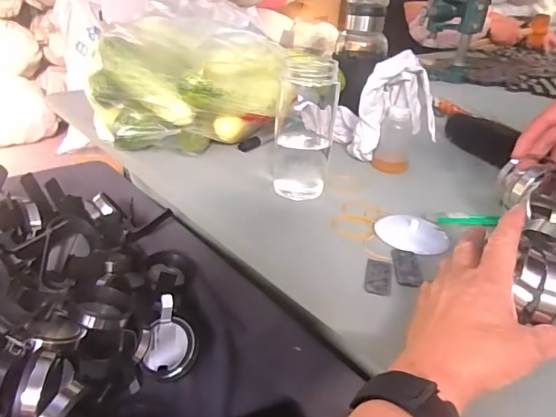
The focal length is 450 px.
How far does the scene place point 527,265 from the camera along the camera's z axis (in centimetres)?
33.1

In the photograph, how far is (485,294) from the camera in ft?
0.998

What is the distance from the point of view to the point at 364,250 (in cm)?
46.4

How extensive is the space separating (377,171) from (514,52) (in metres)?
1.387

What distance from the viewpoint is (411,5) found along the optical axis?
1.622 meters

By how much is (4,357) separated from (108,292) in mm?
130

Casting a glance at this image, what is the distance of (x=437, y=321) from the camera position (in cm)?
30.9

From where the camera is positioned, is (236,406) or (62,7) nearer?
(236,406)

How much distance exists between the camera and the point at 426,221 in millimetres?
502

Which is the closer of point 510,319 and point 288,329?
point 510,319

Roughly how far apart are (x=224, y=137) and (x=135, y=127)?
0.125 metres

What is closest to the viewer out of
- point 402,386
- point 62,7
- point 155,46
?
point 402,386

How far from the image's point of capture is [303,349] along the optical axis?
1.901 ft

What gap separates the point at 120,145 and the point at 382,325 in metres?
0.442

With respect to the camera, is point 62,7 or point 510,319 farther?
point 62,7

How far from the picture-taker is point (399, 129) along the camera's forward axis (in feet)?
2.064

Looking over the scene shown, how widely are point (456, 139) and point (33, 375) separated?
27.33 inches

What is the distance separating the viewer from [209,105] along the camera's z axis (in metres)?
0.619

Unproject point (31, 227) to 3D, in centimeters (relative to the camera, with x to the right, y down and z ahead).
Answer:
(-32.8, 2.5, 59.2)

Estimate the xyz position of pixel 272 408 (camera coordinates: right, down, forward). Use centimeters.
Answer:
(-0.8, 22.6, 51.3)

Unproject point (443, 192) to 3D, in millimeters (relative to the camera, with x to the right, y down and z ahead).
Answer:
(213, -20, 593)

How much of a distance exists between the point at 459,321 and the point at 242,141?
46.1cm

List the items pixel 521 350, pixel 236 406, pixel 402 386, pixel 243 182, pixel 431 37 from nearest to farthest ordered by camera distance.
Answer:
pixel 402 386 < pixel 521 350 < pixel 236 406 < pixel 243 182 < pixel 431 37
